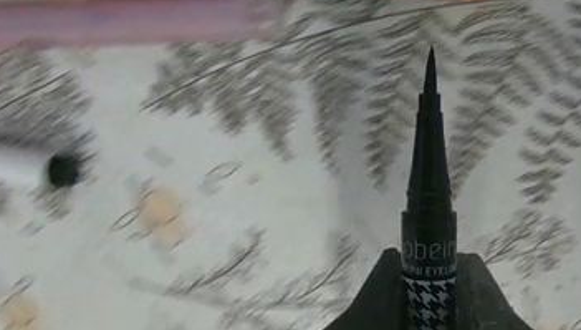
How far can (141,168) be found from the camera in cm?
20.2

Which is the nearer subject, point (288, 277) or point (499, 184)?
point (499, 184)

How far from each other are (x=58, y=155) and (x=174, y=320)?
0.181 feet

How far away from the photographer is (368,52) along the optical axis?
0.172 meters

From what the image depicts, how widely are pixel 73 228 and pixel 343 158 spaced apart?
3.23 inches

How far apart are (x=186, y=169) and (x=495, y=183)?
8.2cm

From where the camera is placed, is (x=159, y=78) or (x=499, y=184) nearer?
(x=499, y=184)

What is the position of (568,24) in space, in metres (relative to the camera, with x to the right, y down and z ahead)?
(0.063, -0.032, 0.154)

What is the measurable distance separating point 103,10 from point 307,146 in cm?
5.8

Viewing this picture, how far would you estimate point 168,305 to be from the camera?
212 mm

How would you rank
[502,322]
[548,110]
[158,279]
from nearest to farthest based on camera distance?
[502,322]
[548,110]
[158,279]

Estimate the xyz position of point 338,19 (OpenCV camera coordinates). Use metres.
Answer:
(0.012, -0.035, 0.173)

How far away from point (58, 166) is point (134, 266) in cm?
3.3

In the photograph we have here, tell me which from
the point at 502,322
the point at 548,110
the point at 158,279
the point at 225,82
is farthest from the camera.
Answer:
the point at 158,279

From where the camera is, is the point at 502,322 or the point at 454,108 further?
the point at 454,108

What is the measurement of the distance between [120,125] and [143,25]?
3.1 cm

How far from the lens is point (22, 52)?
20.3 centimetres

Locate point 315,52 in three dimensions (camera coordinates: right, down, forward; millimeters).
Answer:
(7, -27, 177)

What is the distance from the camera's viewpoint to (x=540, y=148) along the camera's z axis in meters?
0.164

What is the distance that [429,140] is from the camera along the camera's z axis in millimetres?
131

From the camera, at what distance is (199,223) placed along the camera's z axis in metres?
0.201

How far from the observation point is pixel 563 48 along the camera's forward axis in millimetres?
156

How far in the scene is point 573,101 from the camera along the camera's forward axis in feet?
0.519
